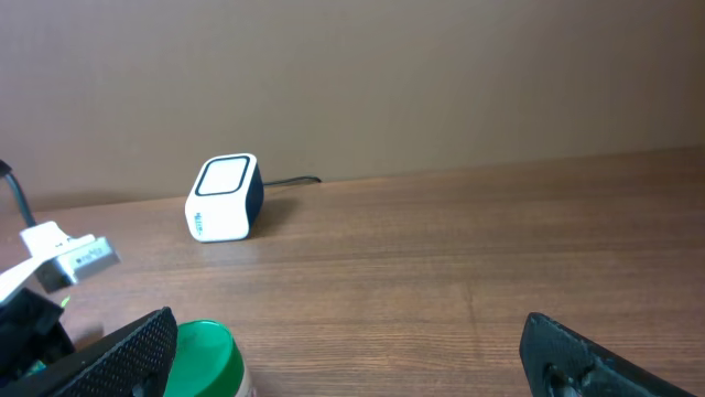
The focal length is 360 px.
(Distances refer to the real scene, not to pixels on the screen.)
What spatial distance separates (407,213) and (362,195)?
96 millimetres

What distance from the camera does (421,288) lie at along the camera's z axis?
36.8cm

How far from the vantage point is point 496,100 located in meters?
0.56

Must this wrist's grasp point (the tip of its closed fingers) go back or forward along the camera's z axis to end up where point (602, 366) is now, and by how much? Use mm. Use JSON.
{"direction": "back", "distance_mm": 29}

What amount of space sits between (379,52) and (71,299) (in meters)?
0.53

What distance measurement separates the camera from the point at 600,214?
44.1 centimetres

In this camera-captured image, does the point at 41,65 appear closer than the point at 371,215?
No

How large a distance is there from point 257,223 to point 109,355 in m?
0.48

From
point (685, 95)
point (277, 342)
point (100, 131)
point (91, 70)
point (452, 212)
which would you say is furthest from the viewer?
point (100, 131)

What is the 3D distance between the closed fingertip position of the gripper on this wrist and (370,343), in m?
0.24

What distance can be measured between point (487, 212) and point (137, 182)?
62.8 centimetres

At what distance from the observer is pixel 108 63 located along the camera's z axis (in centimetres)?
57.9

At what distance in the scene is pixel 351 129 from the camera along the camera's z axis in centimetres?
60.1

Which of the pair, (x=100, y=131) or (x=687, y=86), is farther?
(x=100, y=131)

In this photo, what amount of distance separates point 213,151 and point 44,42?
306mm

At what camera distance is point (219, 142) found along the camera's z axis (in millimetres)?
631

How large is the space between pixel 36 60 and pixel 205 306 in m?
0.53

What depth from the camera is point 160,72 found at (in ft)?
1.90

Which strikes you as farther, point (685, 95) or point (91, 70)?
point (91, 70)

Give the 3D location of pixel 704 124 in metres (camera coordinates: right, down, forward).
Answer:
(0.552, -0.113, 0.552)

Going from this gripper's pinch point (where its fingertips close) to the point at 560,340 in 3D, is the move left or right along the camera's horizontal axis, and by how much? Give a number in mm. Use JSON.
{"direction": "right", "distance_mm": 47}

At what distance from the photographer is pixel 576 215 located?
0.45m

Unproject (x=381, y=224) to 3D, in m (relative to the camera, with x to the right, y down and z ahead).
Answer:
(0.044, 0.037, 0.490)

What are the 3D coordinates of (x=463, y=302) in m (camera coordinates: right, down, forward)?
(0.110, 0.101, 0.343)

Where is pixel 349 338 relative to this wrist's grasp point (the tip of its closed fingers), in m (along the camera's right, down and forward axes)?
(0.001, 0.093, 0.228)

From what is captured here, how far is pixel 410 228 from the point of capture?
1.548ft

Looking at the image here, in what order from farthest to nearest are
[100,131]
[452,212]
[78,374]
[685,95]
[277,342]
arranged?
1. [100,131]
2. [685,95]
3. [452,212]
4. [277,342]
5. [78,374]
